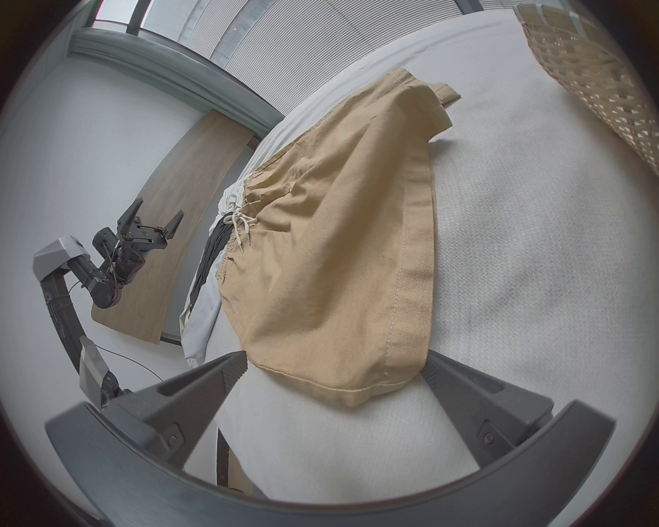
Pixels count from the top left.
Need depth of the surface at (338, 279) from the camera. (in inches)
4.8
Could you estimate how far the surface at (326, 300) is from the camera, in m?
0.123
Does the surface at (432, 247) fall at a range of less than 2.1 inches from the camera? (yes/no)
no
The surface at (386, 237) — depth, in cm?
11.7
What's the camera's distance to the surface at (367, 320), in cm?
9.8
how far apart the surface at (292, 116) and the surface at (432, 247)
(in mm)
1036
